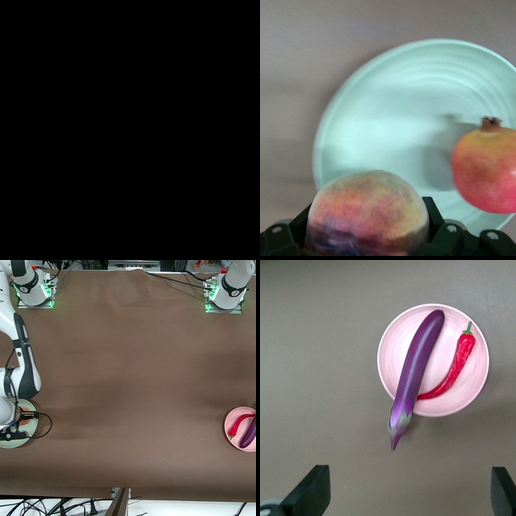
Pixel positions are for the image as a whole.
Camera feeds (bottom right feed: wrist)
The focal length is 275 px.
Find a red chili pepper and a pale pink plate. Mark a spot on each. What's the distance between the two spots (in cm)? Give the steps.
Red chili pepper: pixel (454, 369), depth ≈ 47.9 cm
Pale pink plate: pixel (389, 348), depth ≈ 49.8 cm
Difference across the image ≈ 12.2 cm
Depth difference = 49.8 - 47.9 = 1.9 cm
Straight-line distance = √(difference across the image² + depth difference²) = √(12.2² + 1.9²) = 12.3 cm
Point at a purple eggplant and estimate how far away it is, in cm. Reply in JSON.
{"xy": [416, 366], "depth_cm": 46.4}
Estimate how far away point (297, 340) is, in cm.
53.9
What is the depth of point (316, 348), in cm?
53.5
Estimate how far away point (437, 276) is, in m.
0.488
